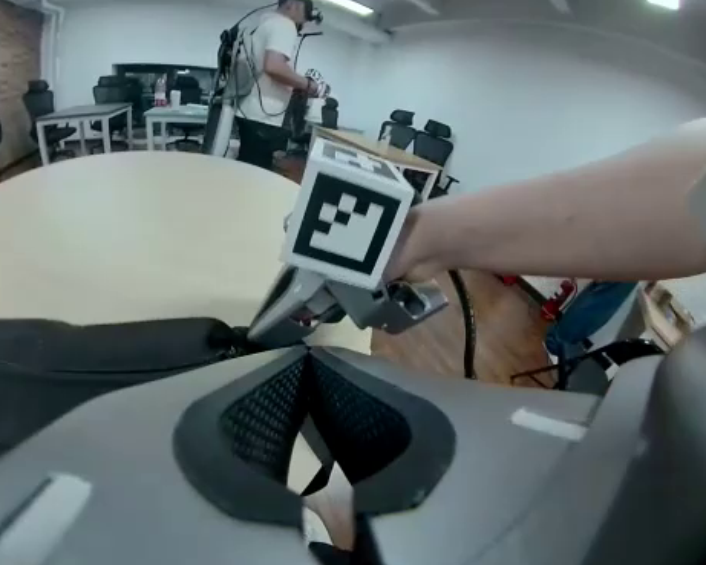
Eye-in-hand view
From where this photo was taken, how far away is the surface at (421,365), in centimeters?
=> 136.2
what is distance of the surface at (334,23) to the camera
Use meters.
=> 2.192
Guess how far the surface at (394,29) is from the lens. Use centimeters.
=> 238.4
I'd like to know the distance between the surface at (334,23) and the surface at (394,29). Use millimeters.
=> 986
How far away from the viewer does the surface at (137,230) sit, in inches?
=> 10.7
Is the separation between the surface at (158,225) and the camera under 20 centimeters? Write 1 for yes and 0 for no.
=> 0
